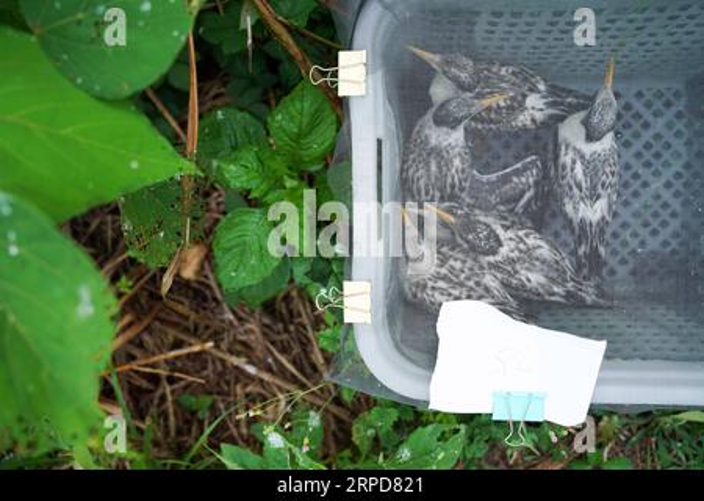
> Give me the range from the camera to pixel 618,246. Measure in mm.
997 mm
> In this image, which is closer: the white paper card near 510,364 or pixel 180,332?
The white paper card near 510,364
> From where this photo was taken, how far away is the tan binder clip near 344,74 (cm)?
85.6 cm
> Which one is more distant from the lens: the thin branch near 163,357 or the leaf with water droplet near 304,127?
The thin branch
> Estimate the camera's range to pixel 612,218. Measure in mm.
993 mm
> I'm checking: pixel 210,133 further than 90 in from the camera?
No
